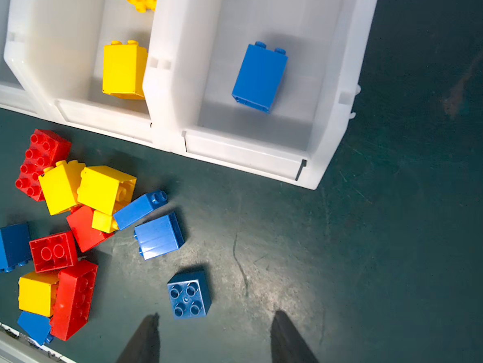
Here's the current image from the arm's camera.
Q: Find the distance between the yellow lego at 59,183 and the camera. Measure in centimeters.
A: 26.4 cm
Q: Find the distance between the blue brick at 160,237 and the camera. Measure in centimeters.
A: 25.7 cm
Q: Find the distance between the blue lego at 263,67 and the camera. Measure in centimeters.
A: 20.9 cm
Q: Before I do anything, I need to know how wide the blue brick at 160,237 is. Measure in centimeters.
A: 4.1 cm
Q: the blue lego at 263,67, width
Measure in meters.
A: 0.032 m
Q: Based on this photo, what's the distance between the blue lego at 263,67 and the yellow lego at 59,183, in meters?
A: 0.210 m
